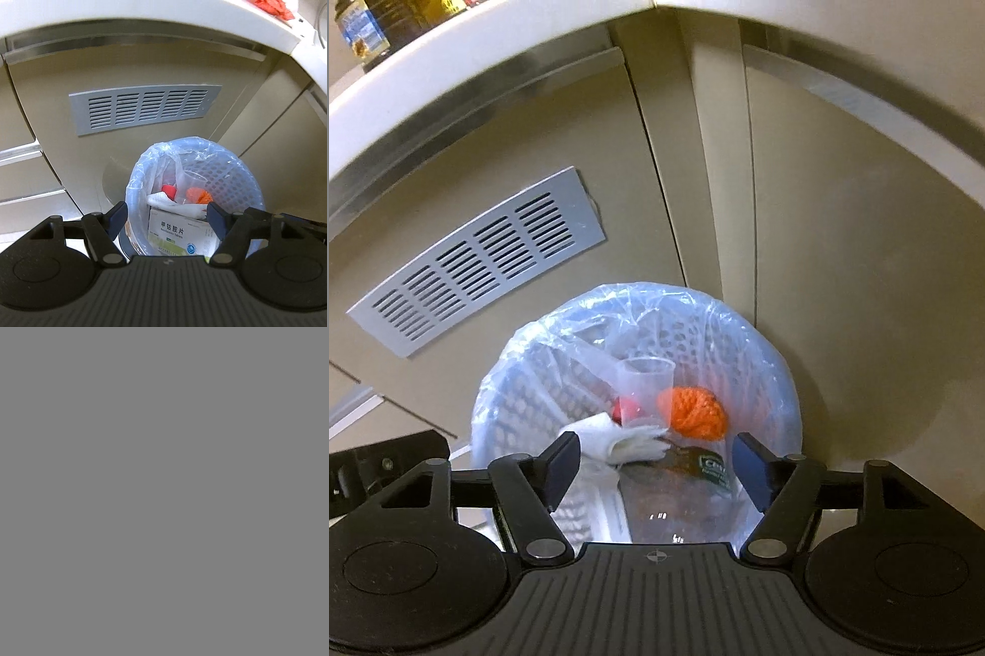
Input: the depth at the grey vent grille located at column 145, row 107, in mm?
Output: 263
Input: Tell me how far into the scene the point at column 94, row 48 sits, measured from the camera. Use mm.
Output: 151
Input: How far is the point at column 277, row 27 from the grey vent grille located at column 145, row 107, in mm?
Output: 219
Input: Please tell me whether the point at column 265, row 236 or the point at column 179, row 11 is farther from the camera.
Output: point at column 179, row 11
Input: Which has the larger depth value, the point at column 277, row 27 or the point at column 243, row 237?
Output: point at column 277, row 27
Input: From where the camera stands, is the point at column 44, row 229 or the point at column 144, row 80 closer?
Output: point at column 44, row 229
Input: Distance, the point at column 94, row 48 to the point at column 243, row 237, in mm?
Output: 195
